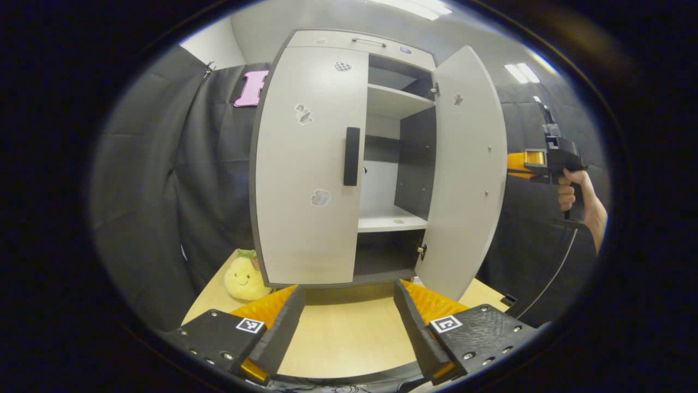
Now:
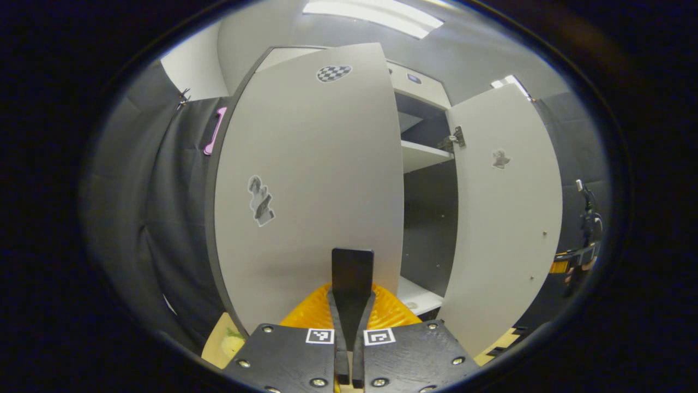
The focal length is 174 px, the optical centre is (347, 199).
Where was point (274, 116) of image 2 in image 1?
[319, 84]
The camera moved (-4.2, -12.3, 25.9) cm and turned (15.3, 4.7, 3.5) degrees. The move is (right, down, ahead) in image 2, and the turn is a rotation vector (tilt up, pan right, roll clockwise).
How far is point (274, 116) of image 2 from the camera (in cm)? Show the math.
In image 1: (319, 84)
Lens distortion: too large to triangulate
Depth: about 14.5 cm
